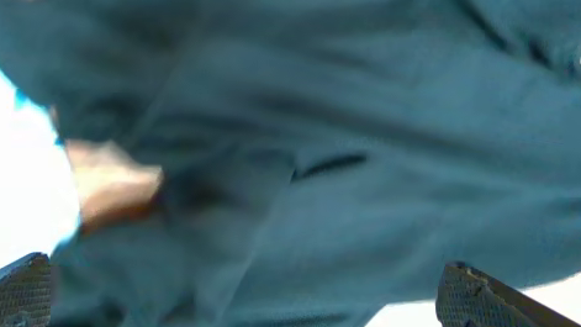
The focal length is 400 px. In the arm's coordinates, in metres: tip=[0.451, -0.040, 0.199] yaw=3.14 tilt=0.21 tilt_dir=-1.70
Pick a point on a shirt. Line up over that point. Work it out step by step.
Shirt: at (348, 133)
Where the gripper would land: (240, 111)
Gap right in the image ≈ 0.081 m
Gap up in the image ≈ -0.017 m
Image right, in the arm's axes = (cos(yaw), sin(yaw)) = (cos(3.14), sin(3.14)) = (-1.000, 0.002)
Image up, in the arm's axes = (-sin(yaw), cos(yaw)) = (-0.002, -1.000)
Move = gap right × image right + gap up × image up = 0.081 × (-1.000, 0.002) + (-0.017) × (-0.002, -1.000) = (-0.081, 0.017) m
New position = tip + move = (0.451, -0.040) + (-0.081, 0.017) = (0.370, -0.023) m
Distance to move = √((-0.081)² + 0.017²) = 0.083 m
Lined up to begin with (within 0.02 m)? 0.083 ≥ 0.02, so no
